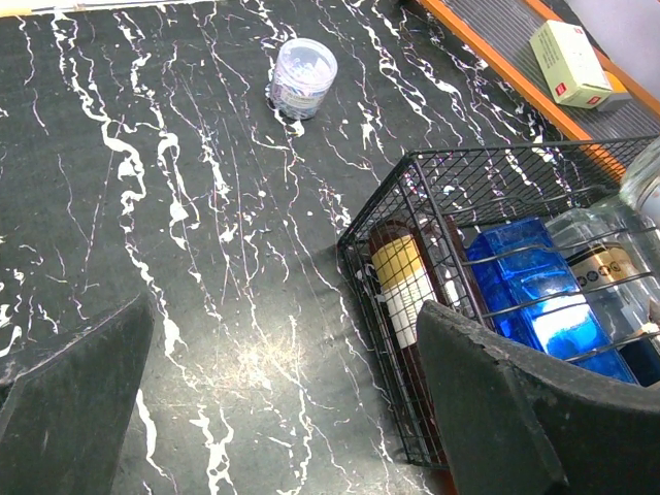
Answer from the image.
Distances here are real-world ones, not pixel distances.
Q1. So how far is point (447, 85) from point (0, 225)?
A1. 50.3 centimeters.

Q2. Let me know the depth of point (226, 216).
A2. 39.7 centimeters.

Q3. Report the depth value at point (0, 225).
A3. 33.0 centimeters.

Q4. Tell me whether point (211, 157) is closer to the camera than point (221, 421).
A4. No.

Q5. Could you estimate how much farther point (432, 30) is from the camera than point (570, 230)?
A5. 17.3 centimeters.

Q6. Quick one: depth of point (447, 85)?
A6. 56.5 centimeters.

